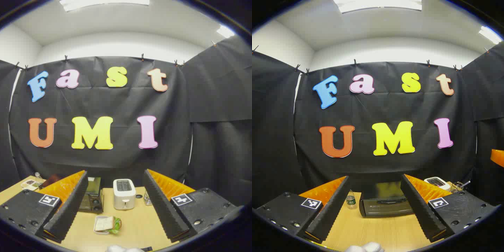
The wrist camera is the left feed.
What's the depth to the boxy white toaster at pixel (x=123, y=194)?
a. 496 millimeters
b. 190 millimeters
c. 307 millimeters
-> a
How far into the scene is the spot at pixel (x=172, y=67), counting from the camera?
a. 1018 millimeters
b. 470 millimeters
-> a
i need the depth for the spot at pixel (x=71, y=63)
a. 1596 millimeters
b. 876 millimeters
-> b
